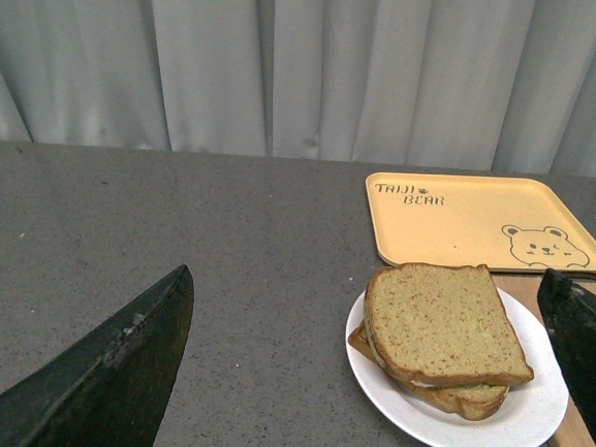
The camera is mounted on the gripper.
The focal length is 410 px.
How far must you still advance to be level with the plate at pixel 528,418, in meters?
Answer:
Roughly 0.127 meters.
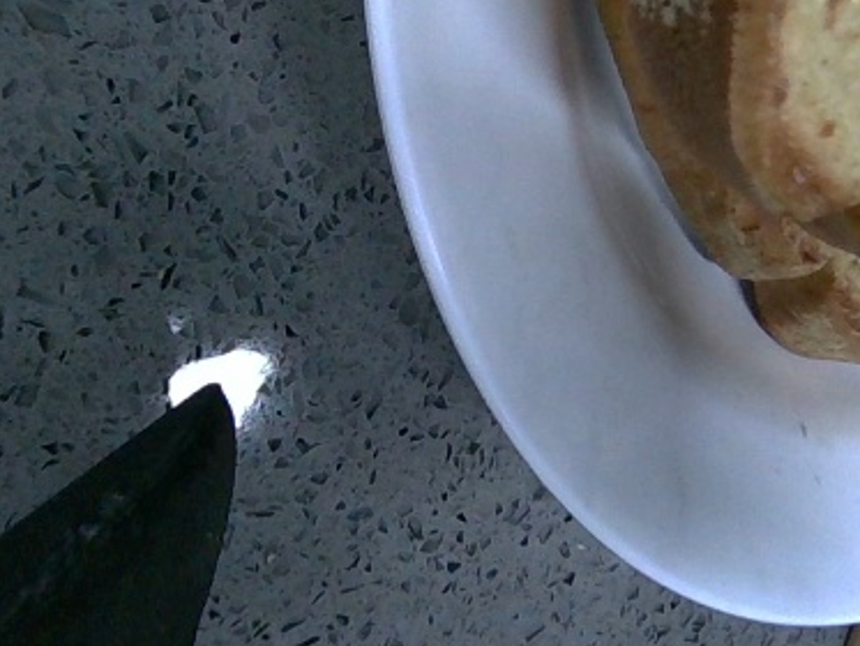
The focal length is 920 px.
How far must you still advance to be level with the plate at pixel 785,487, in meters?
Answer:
Roughly 0.026 meters.
